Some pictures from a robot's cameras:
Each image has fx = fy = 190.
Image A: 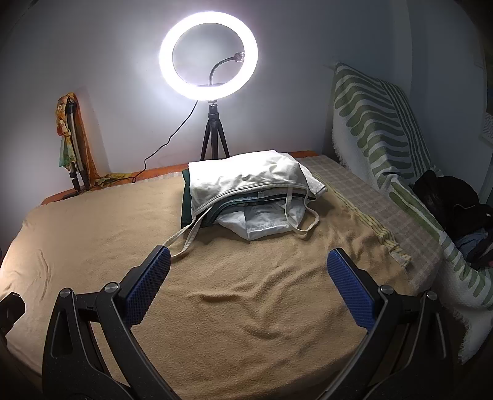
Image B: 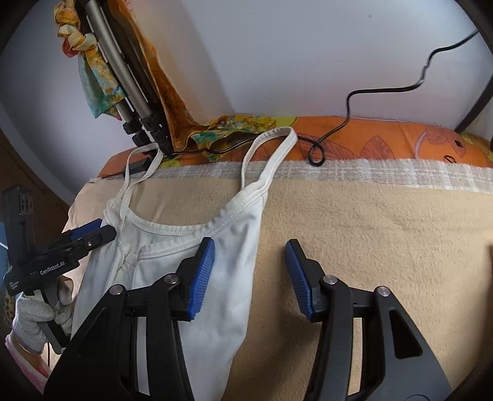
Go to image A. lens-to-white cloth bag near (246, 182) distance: 39.4 centimetres
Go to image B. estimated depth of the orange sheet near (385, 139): 15.5 centimetres
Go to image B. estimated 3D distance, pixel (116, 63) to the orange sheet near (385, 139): 31.8 centimetres
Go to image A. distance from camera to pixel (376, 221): 37.5 centimetres
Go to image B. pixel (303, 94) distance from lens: 20.2 centimetres
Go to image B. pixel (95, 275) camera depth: 15.6 centimetres
